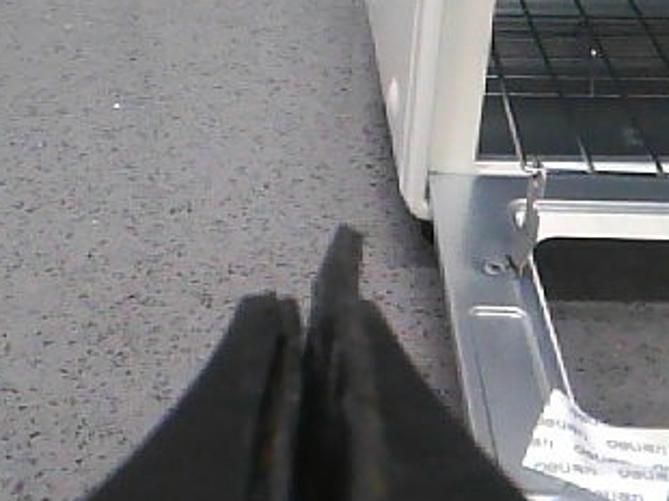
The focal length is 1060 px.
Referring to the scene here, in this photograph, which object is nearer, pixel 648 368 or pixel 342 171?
pixel 648 368

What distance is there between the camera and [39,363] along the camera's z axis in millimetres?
371

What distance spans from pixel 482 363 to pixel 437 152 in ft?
0.33

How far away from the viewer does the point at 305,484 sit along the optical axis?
10.7 centimetres

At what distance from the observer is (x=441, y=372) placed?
0.38 meters

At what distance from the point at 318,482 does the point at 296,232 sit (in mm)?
338

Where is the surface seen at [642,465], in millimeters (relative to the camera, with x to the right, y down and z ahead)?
(83, 57, 297)

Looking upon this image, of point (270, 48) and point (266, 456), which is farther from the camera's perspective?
point (270, 48)

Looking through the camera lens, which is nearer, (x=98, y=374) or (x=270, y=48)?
(x=98, y=374)

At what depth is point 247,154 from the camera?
48.7 centimetres

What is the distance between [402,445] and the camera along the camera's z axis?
87mm

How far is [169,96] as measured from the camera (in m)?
0.53

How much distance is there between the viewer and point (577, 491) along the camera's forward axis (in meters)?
0.29

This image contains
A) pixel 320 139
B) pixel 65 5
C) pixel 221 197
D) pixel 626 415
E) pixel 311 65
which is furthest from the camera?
pixel 65 5

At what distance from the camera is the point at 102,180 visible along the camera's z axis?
464 millimetres

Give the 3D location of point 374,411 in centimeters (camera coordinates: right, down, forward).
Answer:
(0.3, 1.4, 9.4)

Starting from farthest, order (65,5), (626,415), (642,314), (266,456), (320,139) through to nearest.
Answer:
(65,5), (320,139), (642,314), (626,415), (266,456)

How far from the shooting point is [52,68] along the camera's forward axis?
0.55 metres

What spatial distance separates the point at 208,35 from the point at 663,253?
0.29 meters

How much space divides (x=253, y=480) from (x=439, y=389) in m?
0.29

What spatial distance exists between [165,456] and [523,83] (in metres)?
0.42

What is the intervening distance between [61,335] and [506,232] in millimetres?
162

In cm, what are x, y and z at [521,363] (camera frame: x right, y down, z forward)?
(5.6, 3.4, 32.5)
